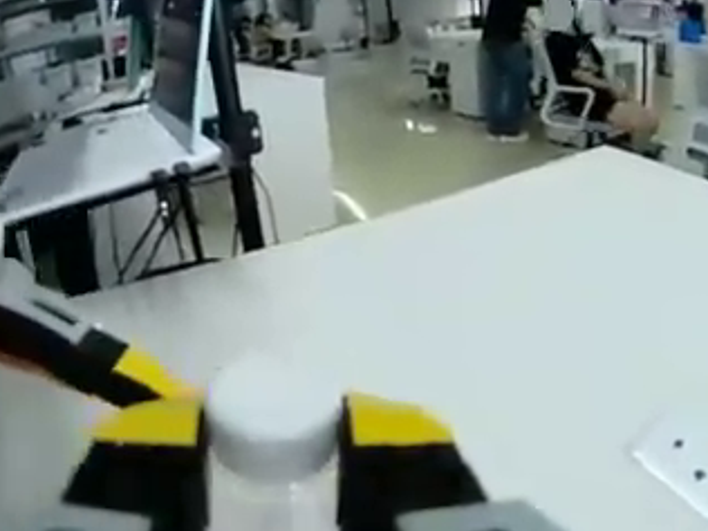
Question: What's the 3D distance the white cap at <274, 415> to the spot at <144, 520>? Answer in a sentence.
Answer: The distance from the white cap at <274, 415> to the spot at <144, 520> is 45 mm.

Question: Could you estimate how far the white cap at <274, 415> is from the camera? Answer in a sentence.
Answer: Judging by eye, the white cap at <274, 415> is 102 mm from the camera.

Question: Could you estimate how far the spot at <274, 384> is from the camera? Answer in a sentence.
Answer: Relative to the camera, the spot at <274, 384> sits at a depth of 109 mm.

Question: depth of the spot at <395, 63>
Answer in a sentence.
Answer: The camera sees the spot at <395, 63> at a depth of 5126 mm.

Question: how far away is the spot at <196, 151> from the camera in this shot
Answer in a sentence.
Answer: Looking through the camera, the spot at <196, 151> is about 445 mm away.

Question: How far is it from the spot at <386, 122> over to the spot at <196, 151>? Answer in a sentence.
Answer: The straight-line distance between the spot at <386, 122> and the spot at <196, 151> is 3842 mm.

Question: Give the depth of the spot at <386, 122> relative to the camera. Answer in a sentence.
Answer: Along the camera's viewing axis, the spot at <386, 122> is 4078 mm out.

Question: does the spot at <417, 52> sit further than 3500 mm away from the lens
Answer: Yes

